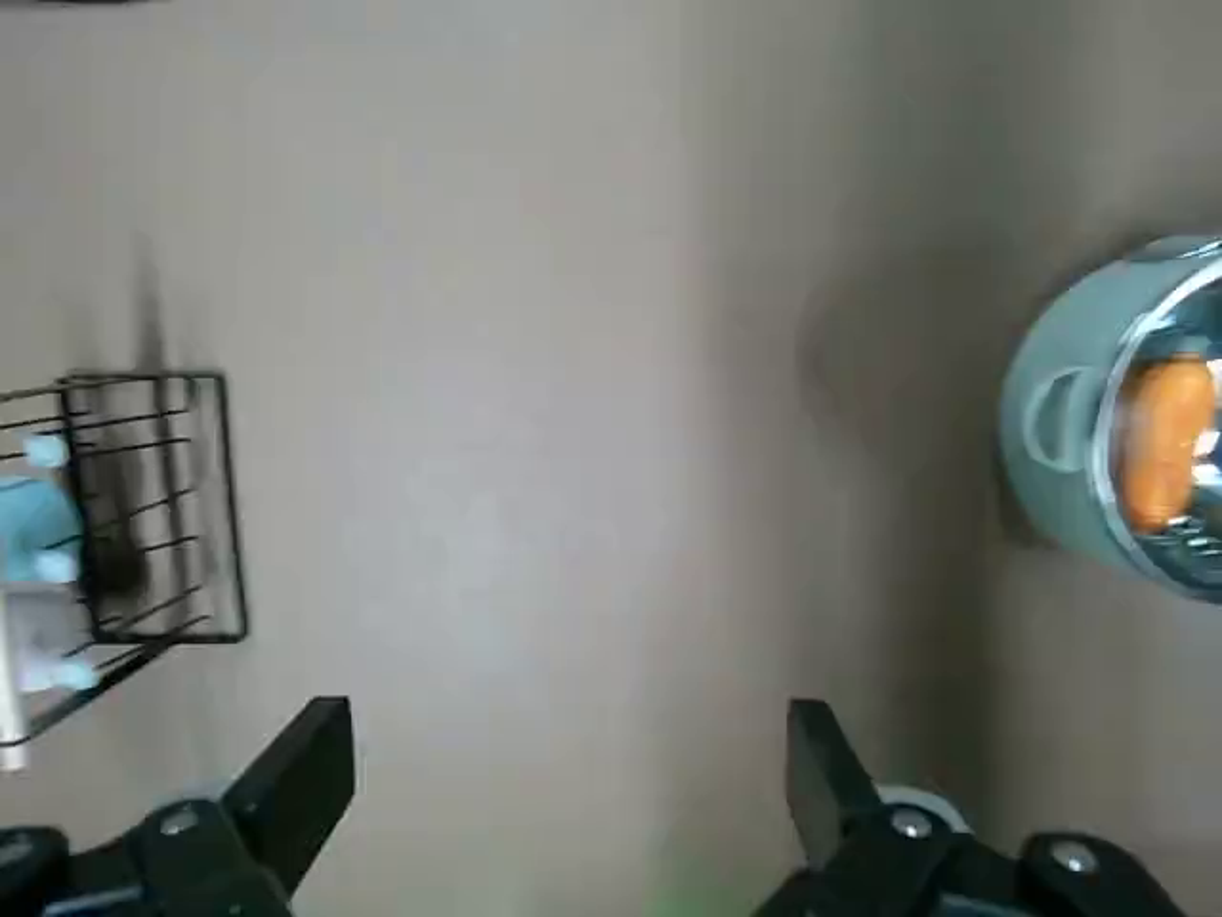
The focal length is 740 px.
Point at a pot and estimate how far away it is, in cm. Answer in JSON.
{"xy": [1070, 451], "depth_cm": 49.1}
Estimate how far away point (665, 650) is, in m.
0.639
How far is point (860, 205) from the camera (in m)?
0.575
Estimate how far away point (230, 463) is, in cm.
61.9
